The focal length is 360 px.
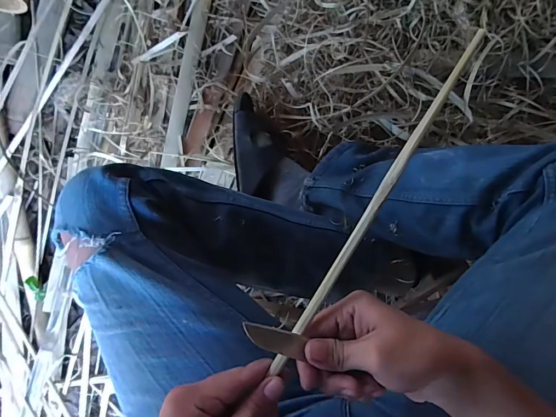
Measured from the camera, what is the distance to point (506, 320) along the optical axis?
1.055 ft

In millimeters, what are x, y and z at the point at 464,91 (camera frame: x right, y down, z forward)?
(276, -173, 515)

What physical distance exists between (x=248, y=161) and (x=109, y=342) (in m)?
0.324

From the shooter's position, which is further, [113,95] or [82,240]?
[113,95]

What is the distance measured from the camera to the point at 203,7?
67.3cm

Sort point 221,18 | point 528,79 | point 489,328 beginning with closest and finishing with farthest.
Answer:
point 489,328, point 528,79, point 221,18

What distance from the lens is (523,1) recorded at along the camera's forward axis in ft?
1.649

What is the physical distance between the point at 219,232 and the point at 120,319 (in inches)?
5.84

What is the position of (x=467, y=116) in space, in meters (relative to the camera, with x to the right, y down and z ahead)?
(0.283, -0.136, 0.519)

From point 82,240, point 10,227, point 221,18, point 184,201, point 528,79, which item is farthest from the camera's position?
point 10,227

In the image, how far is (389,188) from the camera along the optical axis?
272 mm

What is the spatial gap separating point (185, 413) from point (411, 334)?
0.533 ft

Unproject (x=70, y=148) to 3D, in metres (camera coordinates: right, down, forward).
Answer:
(-0.395, -0.115, 0.725)

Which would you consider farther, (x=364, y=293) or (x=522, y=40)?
(x=522, y=40)

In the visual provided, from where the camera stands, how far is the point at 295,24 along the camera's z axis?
24.89 inches

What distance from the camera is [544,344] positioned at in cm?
30.3

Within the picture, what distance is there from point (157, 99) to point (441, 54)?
0.509 meters

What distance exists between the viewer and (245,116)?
585mm

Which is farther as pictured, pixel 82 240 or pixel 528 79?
pixel 528 79

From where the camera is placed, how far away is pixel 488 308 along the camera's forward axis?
0.336 m

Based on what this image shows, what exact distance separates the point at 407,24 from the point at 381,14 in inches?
1.84

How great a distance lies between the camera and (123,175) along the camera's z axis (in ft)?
1.440

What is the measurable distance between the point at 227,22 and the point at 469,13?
0.411 metres
